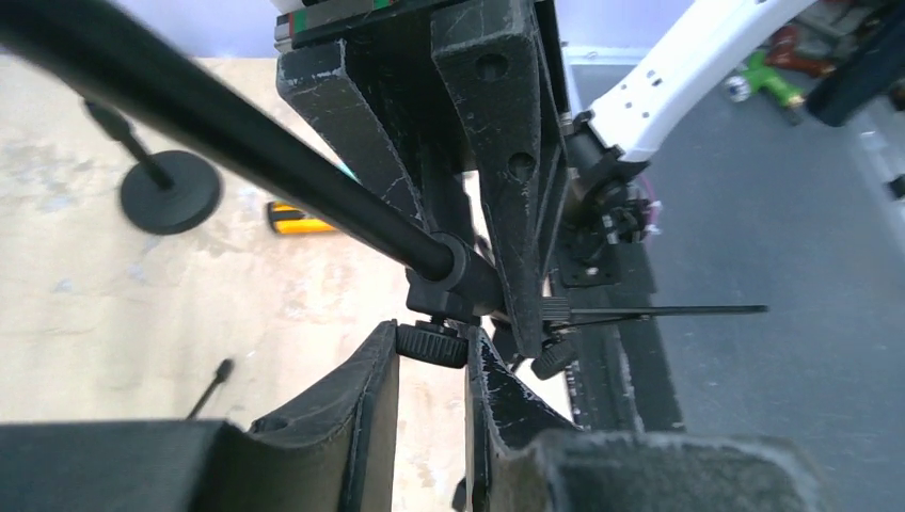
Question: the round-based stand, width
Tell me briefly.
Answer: The round-based stand is approximately 10.9 centimeters in width.

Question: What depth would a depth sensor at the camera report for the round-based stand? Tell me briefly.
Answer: Measured from the camera, the round-based stand is 50.9 centimeters away.

